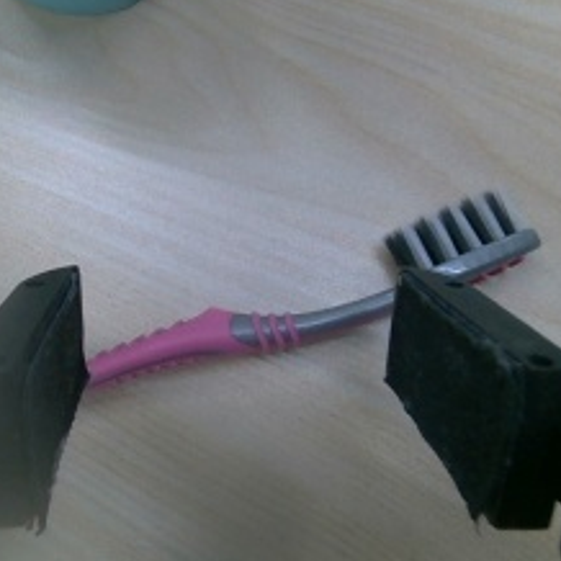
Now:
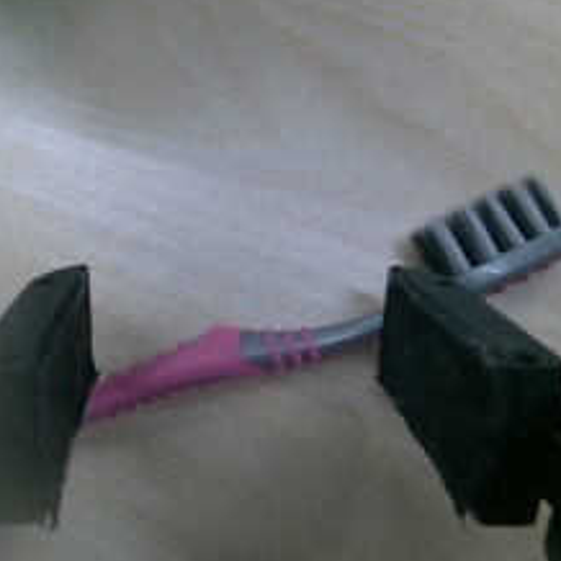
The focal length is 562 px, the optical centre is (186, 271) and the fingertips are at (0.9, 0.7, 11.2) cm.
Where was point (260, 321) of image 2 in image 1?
[250, 307]
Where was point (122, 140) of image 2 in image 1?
[140, 148]
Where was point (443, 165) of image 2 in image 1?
[418, 180]
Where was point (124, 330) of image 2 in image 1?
[131, 310]
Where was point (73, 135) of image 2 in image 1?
[98, 143]
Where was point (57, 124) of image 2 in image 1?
[86, 133]
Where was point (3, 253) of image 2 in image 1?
[33, 241]
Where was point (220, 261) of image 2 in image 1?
[218, 254]
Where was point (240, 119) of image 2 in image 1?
[243, 135]
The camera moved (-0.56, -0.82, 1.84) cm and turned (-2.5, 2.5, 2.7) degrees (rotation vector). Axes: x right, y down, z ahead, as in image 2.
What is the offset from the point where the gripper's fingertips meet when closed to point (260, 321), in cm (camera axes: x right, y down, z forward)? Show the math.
Match in image 1: (250, 307)
Lens distortion: small
Without the rotation = (250, 307) rotated by (2.5, -2.5, -2.7) degrees = (226, 280)
Disparity in y = 280 - 321 = -41 px
Pixels from centre = 280 - 271 = 9 px
Depth = (focal length × move down - pixels from centre × move ahead) / disparity = (562 × (-0.82) - 9 × 1.84) / (-41) = (-460.84 - 16.56) / (-41) = -477.4 / (-41) = 11.6 cm
Right of the camera = (x - centre x) × depth / focal length = (260 - 186) × 11.6 / 562 = 1.5 cm
Down from the camera = (y - centre y) × depth / focal length = (321 - 271) × 11.6 / 562 = 1.0 cm
From the fingertips = (right, down, depth) - fingertips = (1.5, 1.0, 11.6) - (0.9, 0.7, 11.2) = (0.6, 0.3, 0.4) cm
Would closing now pinch that exact spot? yes
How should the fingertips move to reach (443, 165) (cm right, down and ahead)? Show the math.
Match in image 1: (418, 180)
Lens distortion: small
Without the rotation = (418, 180) rotated by (2.5, -2.5, -2.7) degrees = (387, 146)
Disparity in x = 387 - 443 = -56 px
Pixels from centre = 387 - 186 = 201 px
Depth = (focal length × move right - pixels from centre × move ahead) / disparity = (562 × (-0.56) - 201 × 1.84) / (-56) = (-314.72 - 369.84) / (-56) = -684.56 / (-56) = 12.2 cm
Right of the camera = (x - centre x) × depth / focal length = (443 - 186) × 12.2 / 562 = 5.6 cm
Down from the camera = (y - centre y) × depth / focal length = (165 - 271) × 12.2 / 562 = -2.3 cm
From the fingertips = (right, down, depth) - fingertips = (5.6, -2.3, 12.2) - (0.9, 0.7, 11.2) = (4.7, -3.0, 1.0) cm
Would closing now pinch that exact spot? no
